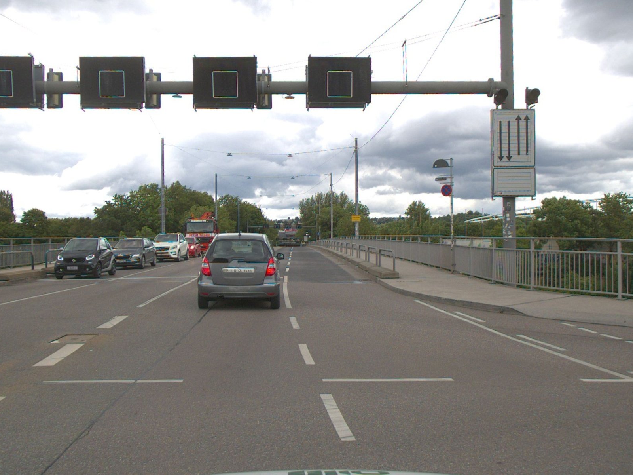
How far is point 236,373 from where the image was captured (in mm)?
7483

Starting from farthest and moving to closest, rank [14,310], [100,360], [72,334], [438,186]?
[438,186] > [14,310] > [72,334] > [100,360]

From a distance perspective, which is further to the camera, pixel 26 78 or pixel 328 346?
pixel 26 78

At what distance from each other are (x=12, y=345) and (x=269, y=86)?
11079 mm

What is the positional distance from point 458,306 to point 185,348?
759 centimetres

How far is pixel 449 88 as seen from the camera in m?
18.6

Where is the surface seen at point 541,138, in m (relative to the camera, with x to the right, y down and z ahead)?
(6.28, -2.63, 17.93)

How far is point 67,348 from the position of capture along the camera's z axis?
29.6 feet

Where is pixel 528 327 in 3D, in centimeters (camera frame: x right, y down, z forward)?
(384, 156, 1164)

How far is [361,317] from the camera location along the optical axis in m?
12.4

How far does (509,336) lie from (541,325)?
4.99ft

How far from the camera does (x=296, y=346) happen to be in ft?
30.3

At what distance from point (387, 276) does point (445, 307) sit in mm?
7696

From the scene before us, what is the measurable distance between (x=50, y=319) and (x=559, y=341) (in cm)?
924

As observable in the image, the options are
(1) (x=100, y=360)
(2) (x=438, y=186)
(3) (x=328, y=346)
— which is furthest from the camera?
(2) (x=438, y=186)

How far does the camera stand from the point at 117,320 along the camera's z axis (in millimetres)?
11891

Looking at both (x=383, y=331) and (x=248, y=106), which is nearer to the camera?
(x=383, y=331)

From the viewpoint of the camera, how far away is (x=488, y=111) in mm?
18387

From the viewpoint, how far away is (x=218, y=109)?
18997mm

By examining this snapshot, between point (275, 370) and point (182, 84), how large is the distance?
1253cm

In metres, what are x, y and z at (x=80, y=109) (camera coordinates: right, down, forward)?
(-6.90, -3.58, 18.56)

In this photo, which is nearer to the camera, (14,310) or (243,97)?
(14,310)

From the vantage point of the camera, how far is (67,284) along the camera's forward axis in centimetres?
2175
